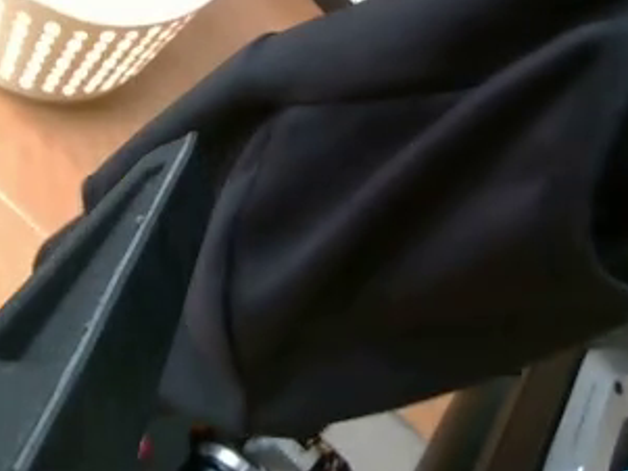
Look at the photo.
In this image, the depth of the point at (530, 392) is roughly 39.3 cm.
Measured in 3D, the distance from the point at (530, 392) to the point at (626, 409) is 5.6 cm.
distance from the point at (28, 244) to the point at (397, 457) is roughly 63.4 cm
Compared with the point at (581, 447), the point at (474, 413) is farther from the lens by 9.3 cm.
Looking through the camera, the point at (397, 457) is about 100.9 cm away.
The point at (28, 244) sits 108.7 cm from the camera.
The distance between the lens and the point at (626, 409) is 37.8 cm.
Straight-line distance, the point at (474, 413) to the point at (581, 447): 10.0 cm.
